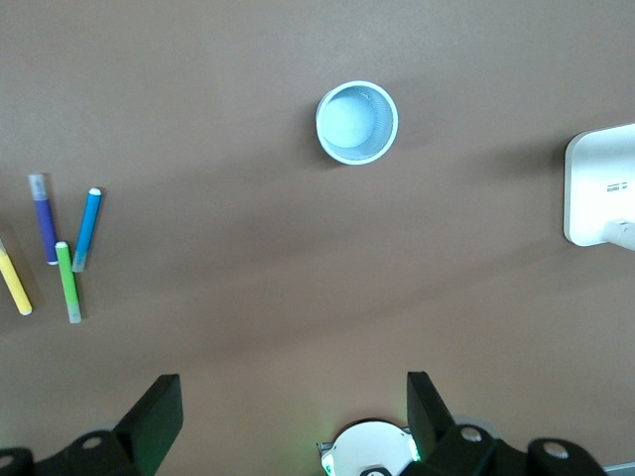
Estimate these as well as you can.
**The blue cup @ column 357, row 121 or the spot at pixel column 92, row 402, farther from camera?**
The spot at pixel column 92, row 402

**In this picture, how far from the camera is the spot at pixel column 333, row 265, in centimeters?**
58.7 cm

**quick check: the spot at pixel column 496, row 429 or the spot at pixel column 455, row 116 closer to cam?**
The spot at pixel column 455, row 116

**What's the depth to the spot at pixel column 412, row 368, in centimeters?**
65.9 cm

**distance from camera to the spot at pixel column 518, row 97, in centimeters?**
51.0 cm

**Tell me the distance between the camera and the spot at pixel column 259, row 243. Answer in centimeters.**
57.1 cm

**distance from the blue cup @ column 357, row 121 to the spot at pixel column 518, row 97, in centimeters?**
21.8 cm

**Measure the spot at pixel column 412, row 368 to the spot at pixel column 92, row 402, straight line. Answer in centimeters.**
55.9 cm

